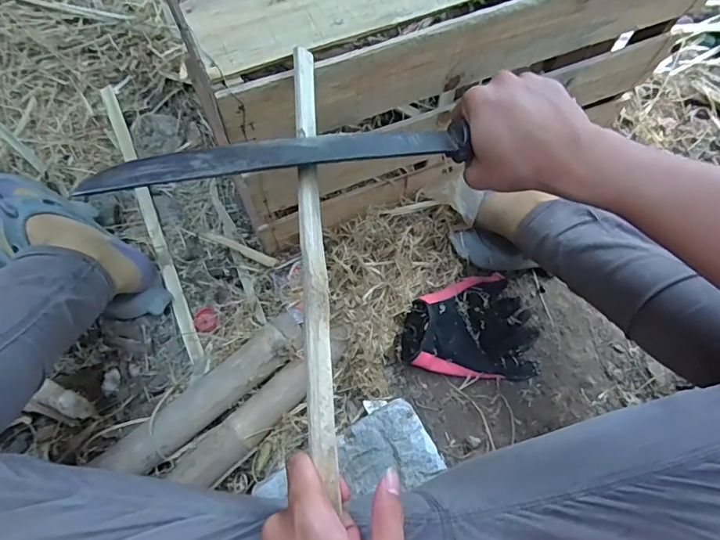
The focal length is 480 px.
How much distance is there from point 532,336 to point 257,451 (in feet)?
1.31

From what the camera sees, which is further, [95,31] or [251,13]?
[95,31]

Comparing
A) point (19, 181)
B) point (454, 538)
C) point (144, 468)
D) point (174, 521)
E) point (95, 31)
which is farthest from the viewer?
point (95, 31)

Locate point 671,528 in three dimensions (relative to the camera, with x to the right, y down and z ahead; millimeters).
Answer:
(224, 186, 346)

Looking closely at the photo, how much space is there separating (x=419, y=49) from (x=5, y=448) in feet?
2.26

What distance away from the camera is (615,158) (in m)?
0.34

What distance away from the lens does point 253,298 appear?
2.219ft

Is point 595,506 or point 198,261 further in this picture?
point 198,261

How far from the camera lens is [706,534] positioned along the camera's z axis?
344 millimetres

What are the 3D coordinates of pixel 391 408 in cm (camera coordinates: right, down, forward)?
(3.5, 15.3, 53.2)

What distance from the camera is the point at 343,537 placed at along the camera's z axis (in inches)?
10.73

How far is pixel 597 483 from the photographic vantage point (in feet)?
1.20

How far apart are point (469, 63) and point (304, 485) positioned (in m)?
0.43

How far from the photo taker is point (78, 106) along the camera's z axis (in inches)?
31.64

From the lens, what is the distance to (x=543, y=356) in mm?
666

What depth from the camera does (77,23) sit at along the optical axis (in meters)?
0.84

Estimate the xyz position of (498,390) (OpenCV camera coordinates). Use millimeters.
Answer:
(187, 162, 648)

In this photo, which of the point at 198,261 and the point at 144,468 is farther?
the point at 198,261

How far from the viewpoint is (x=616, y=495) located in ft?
1.17

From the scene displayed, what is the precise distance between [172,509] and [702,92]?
996mm

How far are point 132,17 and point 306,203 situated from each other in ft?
2.36

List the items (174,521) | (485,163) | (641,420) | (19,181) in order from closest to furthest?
(174,521) → (485,163) → (641,420) → (19,181)

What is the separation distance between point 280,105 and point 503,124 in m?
0.20
